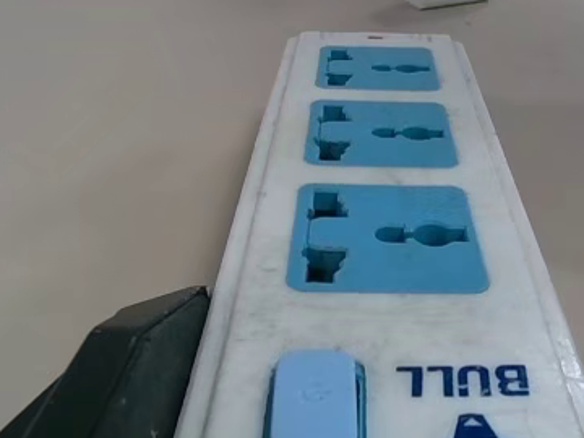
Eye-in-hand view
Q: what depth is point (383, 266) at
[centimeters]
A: 10.4
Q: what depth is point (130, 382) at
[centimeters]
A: 7.0
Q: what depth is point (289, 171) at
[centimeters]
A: 13.3
